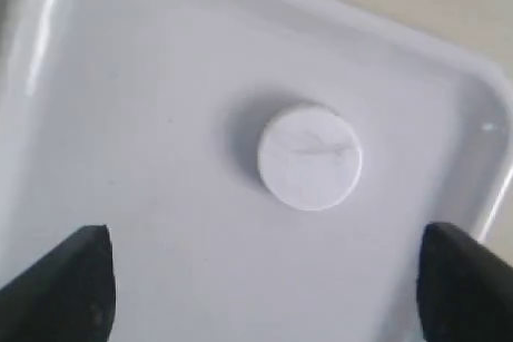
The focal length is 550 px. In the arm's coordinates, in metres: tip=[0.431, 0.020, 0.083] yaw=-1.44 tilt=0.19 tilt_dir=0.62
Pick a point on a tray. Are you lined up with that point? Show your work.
Tray: pixel (154, 52)
Where the gripper would land: (283, 159)
Error right in the image ≈ -0.053 m
Error up in the image ≈ 0.037 m
Image right, in the arm's axes = (cos(yaw), sin(yaw)) = (cos(-1.44), sin(-1.44)) = (0.130, -0.991)
Image up, in the arm's axes = (-sin(yaw), cos(yaw)) = (0.991, 0.130)
Move = error right × image right + error up × image up = -0.053 × (0.130, -0.991) + 0.037 × (0.991, 0.130) = (0.030, 0.057) m
New position = tip + move = (0.431, 0.020) + (0.030, 0.057) = (0.461, 0.077) m
Distance to move = √(0.030² + 0.057²) = 0.064 m
Lined up (within 0.02 m)? 0.064 ≥ 0.02, so no
